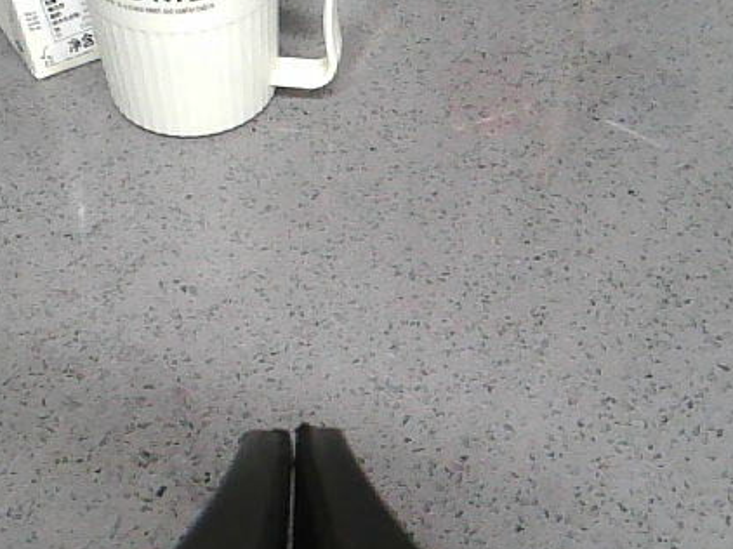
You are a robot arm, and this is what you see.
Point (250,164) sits 36.0 cm from the camera.
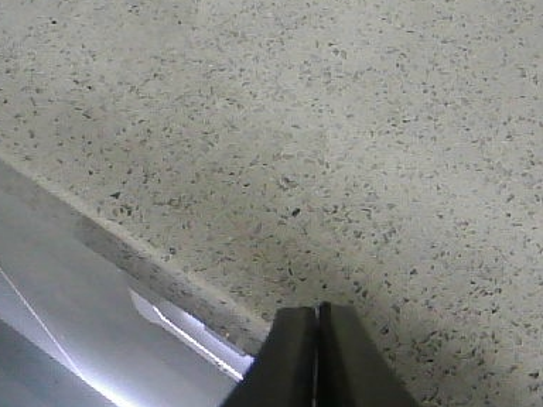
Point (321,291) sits 23.9 cm from the camera.
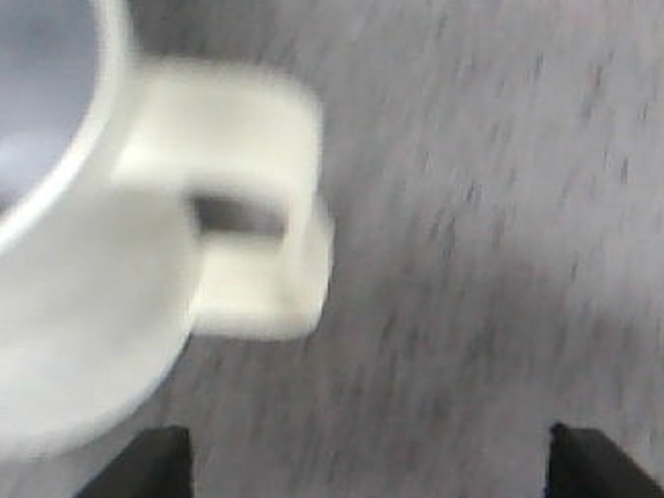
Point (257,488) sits 21.4 cm from the camera.
